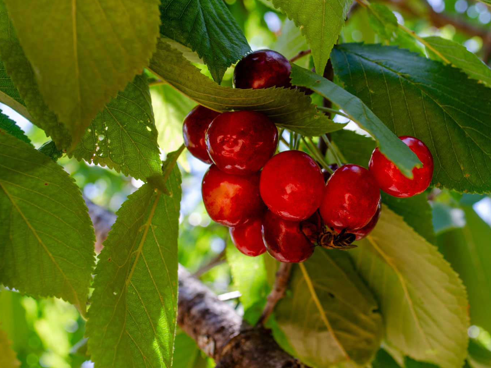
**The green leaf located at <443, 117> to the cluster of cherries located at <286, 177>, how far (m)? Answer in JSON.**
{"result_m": 0.059}

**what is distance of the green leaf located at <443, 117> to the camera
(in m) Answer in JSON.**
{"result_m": 0.195}

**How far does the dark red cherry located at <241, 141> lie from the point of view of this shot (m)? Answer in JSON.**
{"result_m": 0.168}

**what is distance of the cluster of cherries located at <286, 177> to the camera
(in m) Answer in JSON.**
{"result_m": 0.169}

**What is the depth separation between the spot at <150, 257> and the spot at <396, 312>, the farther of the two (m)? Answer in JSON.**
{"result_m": 0.065}

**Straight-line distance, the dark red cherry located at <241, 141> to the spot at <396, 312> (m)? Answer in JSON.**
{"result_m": 0.118}

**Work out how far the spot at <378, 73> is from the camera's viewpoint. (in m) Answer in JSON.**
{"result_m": 0.201}

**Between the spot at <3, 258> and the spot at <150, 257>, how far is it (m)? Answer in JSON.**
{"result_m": 0.041}

